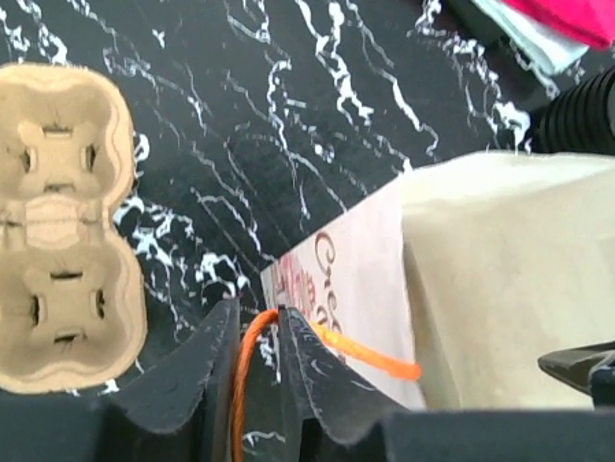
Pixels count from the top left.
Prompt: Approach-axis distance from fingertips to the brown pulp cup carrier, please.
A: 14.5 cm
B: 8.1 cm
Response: A

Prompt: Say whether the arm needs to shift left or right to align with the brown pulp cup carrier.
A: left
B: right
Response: A

